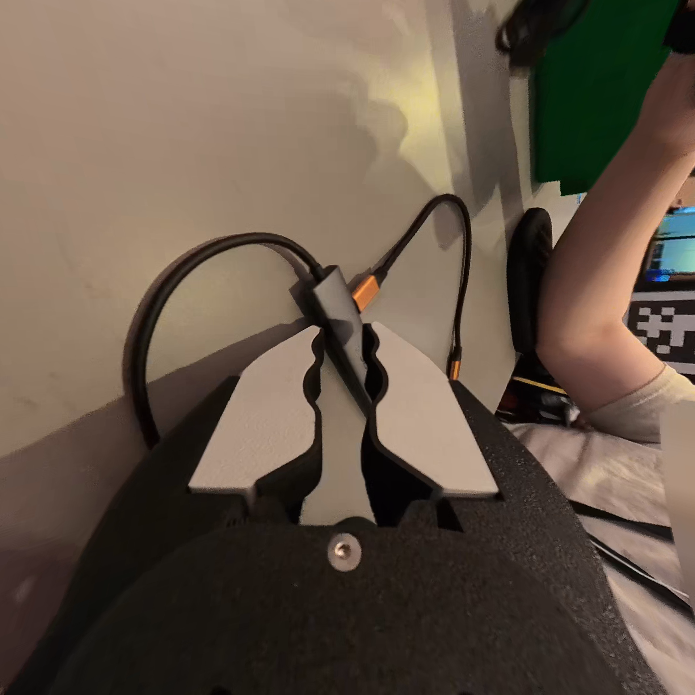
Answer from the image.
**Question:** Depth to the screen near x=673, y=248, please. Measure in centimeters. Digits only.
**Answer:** 460.5

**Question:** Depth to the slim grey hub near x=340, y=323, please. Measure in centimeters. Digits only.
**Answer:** 14.2

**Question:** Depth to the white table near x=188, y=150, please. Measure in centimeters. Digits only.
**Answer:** 9.7

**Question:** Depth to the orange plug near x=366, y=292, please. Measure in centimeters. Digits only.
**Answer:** 15.6

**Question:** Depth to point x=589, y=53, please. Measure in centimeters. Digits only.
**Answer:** 27.6

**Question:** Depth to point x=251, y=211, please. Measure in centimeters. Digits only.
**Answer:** 11.6

